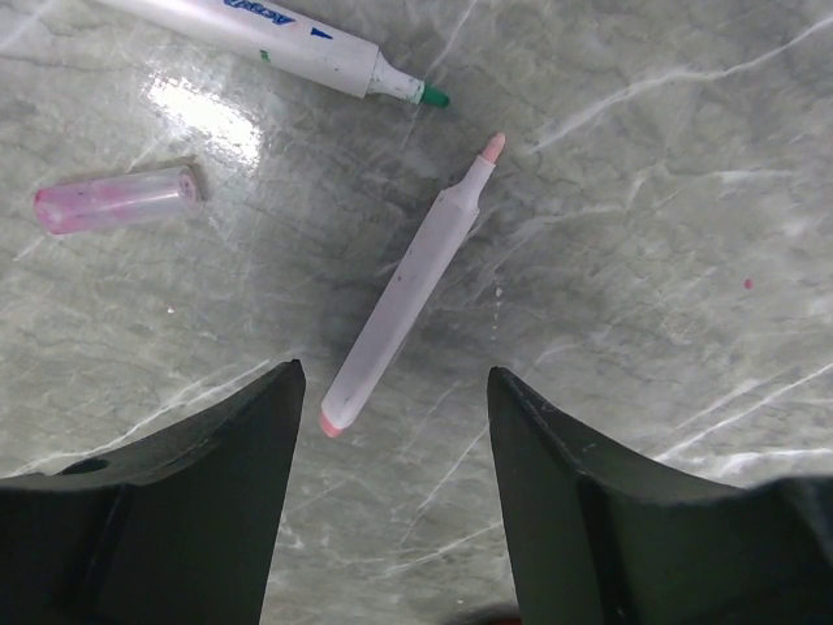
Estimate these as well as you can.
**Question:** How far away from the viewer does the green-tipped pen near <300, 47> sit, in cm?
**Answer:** About 12.0 centimeters.

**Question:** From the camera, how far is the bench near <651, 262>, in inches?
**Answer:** I'd say 6.4 inches.

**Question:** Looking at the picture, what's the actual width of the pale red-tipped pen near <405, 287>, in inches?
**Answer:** I'd estimate 0.5 inches.

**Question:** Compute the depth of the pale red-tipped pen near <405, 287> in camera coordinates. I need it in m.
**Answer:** That's 0.161 meters.

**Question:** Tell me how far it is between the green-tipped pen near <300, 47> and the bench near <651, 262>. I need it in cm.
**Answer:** About 12.1 centimeters, straight-line.

